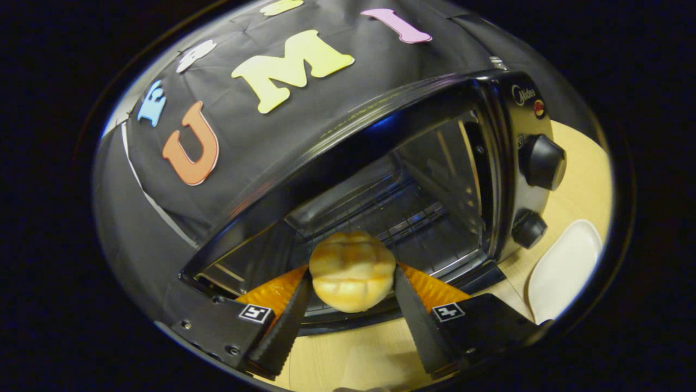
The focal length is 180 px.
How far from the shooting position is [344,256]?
0.410 ft

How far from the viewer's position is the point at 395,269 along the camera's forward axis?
13.2cm

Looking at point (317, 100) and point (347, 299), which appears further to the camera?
point (317, 100)

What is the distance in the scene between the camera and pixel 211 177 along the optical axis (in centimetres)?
47.1

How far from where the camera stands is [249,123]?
0.432m

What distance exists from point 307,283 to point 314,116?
0.486m

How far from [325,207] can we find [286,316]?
16.07 inches

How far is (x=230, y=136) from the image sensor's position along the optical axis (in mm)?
435

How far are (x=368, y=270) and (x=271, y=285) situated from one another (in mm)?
74

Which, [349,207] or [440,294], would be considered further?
[349,207]

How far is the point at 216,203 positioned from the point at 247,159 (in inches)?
9.39

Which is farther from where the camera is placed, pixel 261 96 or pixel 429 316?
pixel 261 96

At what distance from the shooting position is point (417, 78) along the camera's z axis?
0.398m

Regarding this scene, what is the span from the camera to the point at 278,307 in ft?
0.256

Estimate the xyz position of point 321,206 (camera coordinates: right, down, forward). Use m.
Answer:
(-0.076, 0.021, 0.470)

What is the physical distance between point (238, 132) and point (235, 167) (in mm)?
134

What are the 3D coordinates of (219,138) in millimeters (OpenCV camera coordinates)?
(-434, -234, 426)

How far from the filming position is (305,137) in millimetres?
470

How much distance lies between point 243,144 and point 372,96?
434mm

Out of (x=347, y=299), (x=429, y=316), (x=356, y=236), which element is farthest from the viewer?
(x=356, y=236)

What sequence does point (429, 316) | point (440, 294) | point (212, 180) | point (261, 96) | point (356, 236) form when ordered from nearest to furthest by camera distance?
point (429, 316)
point (440, 294)
point (356, 236)
point (261, 96)
point (212, 180)

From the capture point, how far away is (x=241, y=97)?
1.273 ft

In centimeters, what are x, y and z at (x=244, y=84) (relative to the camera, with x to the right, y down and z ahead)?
(-35.1, -43.7, 36.9)
